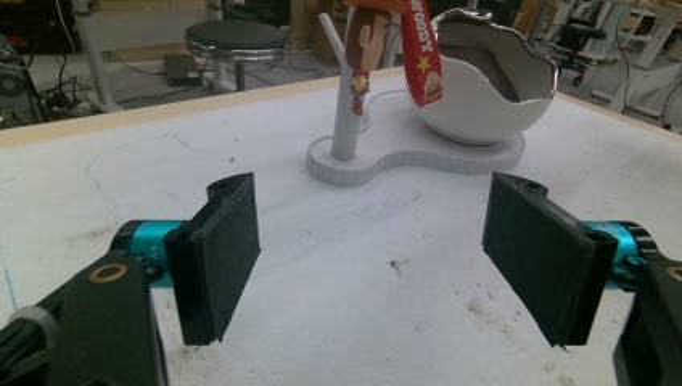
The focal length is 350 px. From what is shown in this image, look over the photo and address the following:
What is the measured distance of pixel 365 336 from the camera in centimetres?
17.4

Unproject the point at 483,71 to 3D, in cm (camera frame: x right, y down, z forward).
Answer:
(14.6, -12.5, 35.8)

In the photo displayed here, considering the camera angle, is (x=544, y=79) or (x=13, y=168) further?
(x=544, y=79)

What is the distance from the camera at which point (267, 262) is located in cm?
20.4

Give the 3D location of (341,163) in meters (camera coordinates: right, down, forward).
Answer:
(0.000, -0.024, 0.278)

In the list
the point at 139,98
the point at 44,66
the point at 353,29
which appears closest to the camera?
the point at 353,29

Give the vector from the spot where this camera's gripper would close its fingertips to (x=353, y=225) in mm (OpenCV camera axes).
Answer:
(-2, 15, 127)

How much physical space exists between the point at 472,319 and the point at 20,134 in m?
0.359

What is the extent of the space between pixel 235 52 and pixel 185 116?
745 mm

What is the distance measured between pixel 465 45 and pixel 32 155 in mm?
382

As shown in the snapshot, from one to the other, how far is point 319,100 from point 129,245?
13.87 inches

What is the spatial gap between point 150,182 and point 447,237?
0.215 m

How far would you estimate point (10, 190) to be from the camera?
0.225m

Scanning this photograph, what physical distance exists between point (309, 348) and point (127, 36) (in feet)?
6.608

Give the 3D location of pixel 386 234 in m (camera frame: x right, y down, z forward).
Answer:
(0.031, 0.028, 0.238)

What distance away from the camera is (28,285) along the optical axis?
0.172 meters

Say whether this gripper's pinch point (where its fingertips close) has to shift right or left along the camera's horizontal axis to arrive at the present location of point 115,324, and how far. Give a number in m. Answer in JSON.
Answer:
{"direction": "left", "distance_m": 0.044}

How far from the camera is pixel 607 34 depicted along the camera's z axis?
124.39 inches

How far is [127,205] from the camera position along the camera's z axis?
0.228 meters

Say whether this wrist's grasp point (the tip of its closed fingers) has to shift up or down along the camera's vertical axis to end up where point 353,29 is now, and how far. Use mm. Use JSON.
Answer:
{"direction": "up", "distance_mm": 108}

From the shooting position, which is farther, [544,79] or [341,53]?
[544,79]

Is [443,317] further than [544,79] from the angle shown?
No

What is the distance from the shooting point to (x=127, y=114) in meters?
0.325

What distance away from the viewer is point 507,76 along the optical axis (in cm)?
35.3

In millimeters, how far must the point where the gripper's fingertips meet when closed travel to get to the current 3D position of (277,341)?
92

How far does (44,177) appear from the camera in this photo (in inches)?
9.39

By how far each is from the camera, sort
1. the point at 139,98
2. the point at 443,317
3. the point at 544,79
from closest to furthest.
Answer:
the point at 443,317
the point at 544,79
the point at 139,98
